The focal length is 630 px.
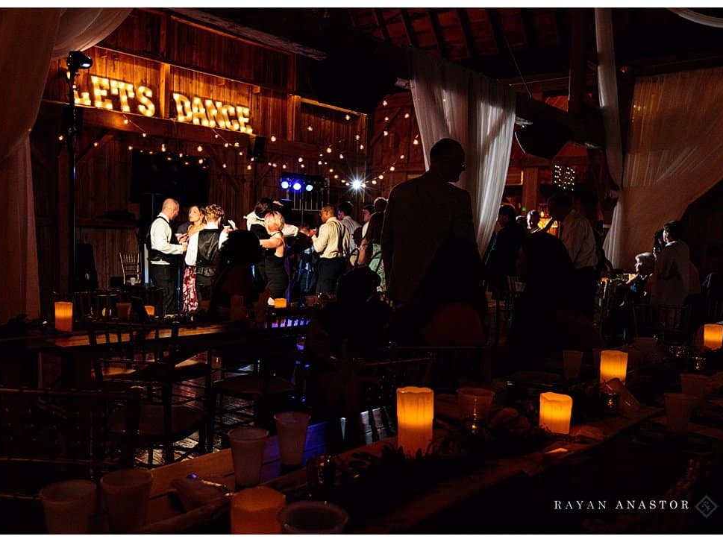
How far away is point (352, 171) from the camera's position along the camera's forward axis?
45.2 ft

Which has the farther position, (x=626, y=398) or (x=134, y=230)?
(x=134, y=230)

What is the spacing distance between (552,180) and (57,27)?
31.0 feet

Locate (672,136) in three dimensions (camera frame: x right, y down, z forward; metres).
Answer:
(4.44, -1.92, 9.04)

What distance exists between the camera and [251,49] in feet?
38.3

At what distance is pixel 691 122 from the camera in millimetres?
8867

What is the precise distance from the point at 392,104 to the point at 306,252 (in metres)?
5.51

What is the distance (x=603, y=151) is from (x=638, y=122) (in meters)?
0.93

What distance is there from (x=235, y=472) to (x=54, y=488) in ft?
1.36

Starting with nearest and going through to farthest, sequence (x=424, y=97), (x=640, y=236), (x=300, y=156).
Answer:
(x=424, y=97) < (x=640, y=236) < (x=300, y=156)

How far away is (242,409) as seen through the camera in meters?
4.45

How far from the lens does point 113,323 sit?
3.49 metres

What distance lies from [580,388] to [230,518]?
138 centimetres

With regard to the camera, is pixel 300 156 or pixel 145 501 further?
pixel 300 156

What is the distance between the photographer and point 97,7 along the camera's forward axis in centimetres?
395

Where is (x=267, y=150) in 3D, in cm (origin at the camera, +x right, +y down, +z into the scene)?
(-173, -222, 1165)

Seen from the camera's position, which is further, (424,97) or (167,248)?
(167,248)

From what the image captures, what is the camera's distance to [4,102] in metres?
3.55

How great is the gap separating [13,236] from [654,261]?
6325 mm

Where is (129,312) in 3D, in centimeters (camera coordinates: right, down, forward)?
(-141, 25, 385)

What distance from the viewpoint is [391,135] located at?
46.2 ft

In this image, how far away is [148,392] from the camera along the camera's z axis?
4.14 meters

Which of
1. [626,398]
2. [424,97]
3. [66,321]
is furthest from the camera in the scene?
[424,97]
